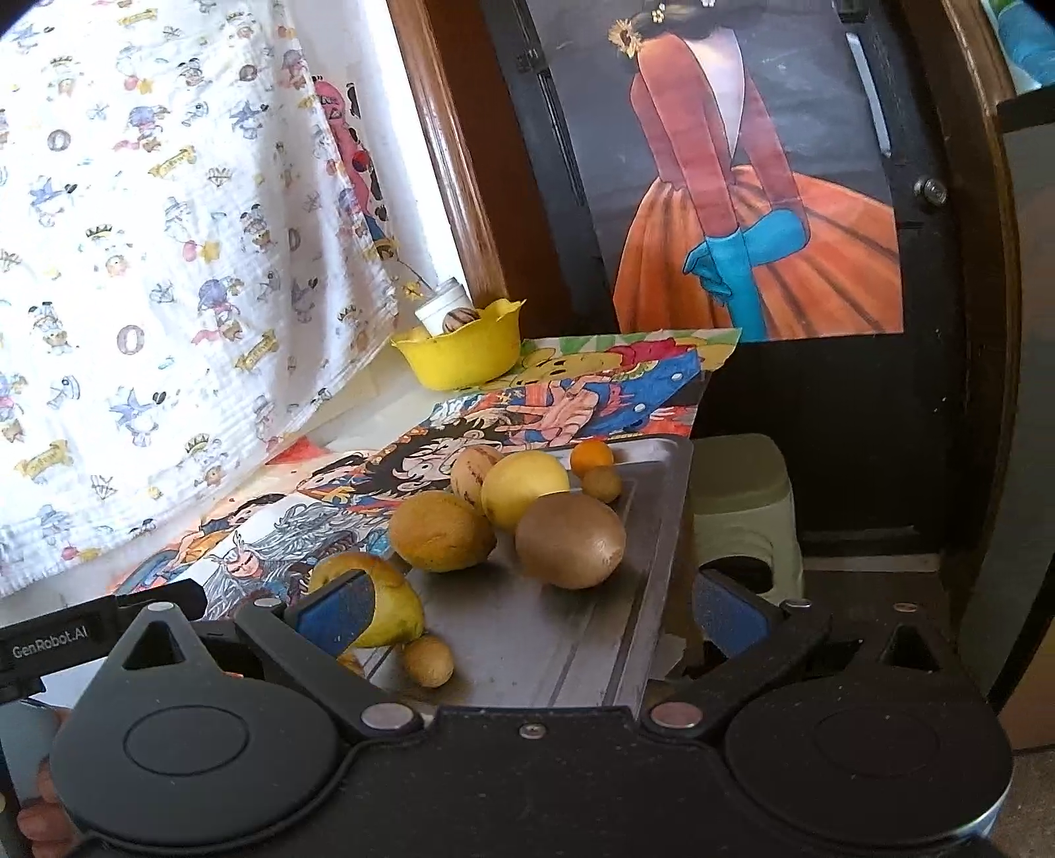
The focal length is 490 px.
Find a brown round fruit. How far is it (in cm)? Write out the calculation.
Location: (569, 537)
Edges: (553, 584), (588, 495)
Apparent size = √((588 − 553)² + (584 − 495)²) = 96 px
Physical size ≈ 5.0 cm
Depth = focal length × physical size / apparent size = 490 × 5.0 / 96 = 25.5 cm
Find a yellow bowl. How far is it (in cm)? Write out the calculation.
Location: (470, 356)
Edges: (412, 368), (519, 331)
Apparent size = √((519 − 412)² + (368 − 331)²) = 113 px
Physical size ≈ 16.7 cm
Depth = focal length × physical size / apparent size = 490 × 16.7 / 113 = 72.4 cm
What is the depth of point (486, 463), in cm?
36.0
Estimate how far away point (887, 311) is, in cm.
72.1
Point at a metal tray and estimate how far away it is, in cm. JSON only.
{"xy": [529, 645], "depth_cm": 23.7}
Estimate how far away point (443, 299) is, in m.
0.67
